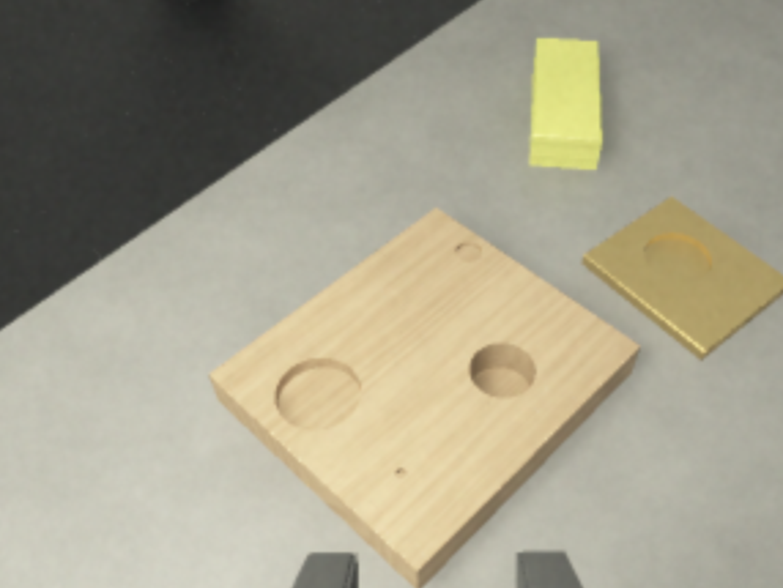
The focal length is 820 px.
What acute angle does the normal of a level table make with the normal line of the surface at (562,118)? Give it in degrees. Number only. 0
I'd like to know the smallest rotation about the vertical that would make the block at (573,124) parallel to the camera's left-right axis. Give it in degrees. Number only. 82
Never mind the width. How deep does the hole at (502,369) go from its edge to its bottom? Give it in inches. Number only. 1
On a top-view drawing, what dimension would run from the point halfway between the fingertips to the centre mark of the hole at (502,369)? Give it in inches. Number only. 7
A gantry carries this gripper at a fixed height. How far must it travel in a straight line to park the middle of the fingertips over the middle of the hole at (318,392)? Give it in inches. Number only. 7
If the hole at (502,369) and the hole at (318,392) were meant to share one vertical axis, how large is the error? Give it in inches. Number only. 4
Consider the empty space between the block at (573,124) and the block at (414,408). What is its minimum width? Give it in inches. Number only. 4
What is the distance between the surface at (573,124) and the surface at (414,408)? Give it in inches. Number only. 10
